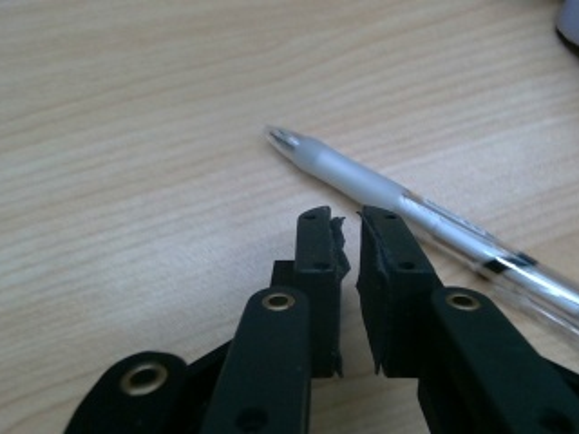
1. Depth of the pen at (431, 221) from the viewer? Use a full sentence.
The camera is separated from the pen at (431, 221) by 120 millimetres.
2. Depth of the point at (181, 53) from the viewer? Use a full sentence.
The camera is separated from the point at (181, 53) by 171 millimetres.
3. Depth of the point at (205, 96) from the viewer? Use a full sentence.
The camera is separated from the point at (205, 96) by 159 millimetres.
